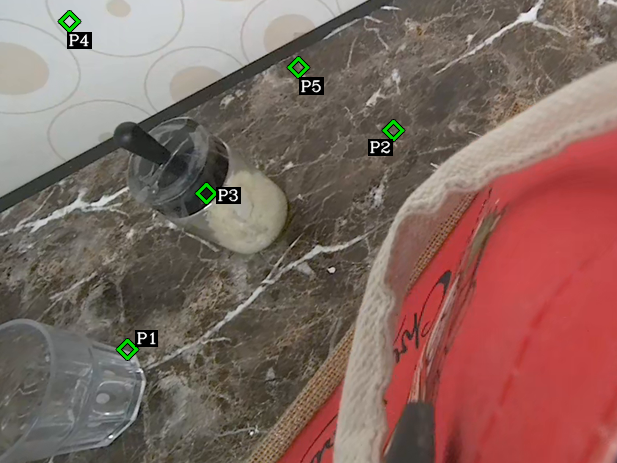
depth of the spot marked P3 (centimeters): 37.1
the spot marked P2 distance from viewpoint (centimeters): 42.7
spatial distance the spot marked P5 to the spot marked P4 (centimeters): 19.5
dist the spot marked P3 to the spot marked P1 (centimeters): 17.5
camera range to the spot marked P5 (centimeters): 50.0
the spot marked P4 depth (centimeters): 49.0
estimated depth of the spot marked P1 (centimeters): 48.2
